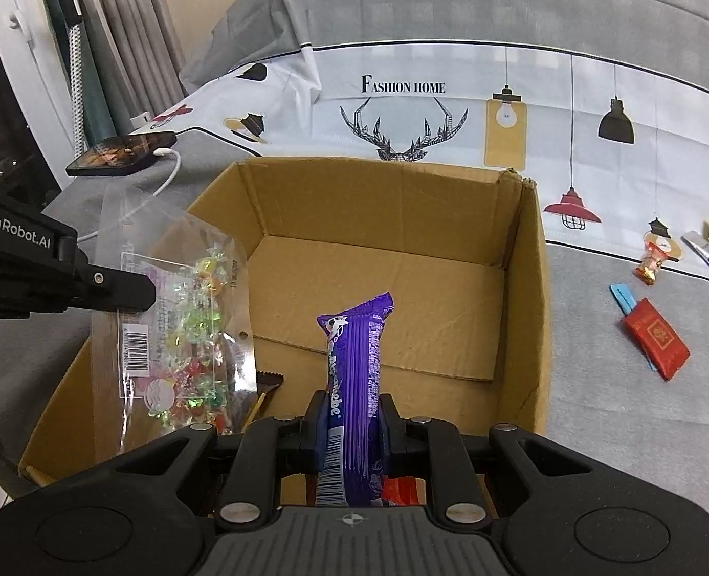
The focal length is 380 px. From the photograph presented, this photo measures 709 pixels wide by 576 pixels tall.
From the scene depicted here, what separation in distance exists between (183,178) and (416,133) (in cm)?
35.1

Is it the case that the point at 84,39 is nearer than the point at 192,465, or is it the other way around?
the point at 192,465

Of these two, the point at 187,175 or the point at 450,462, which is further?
the point at 187,175

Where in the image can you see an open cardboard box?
(527, 297)

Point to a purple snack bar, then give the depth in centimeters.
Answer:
(355, 359), 12.7 centimeters

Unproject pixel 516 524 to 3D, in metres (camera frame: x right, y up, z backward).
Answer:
(0.026, -0.038, -0.049)

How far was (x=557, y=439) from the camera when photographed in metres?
0.25

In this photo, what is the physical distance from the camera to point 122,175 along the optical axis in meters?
0.32

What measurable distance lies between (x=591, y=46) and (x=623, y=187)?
0.21 meters

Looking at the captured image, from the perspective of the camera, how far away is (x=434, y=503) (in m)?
0.06

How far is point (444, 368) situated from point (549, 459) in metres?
0.22

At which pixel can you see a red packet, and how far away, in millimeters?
(657, 336), 284 millimeters

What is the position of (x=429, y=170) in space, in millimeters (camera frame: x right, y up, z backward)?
(63, 100, -308)

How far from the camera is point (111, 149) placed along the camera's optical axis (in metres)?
0.37

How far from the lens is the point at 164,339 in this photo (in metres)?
0.19

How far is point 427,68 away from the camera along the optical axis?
0.49 metres

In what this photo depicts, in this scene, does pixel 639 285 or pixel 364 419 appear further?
pixel 639 285

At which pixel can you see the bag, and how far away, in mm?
(184, 328), 203 mm

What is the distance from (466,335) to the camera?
0.30 metres

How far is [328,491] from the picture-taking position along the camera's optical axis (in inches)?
3.91

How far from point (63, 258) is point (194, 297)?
4.15 inches

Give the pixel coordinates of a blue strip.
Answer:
(624,297)
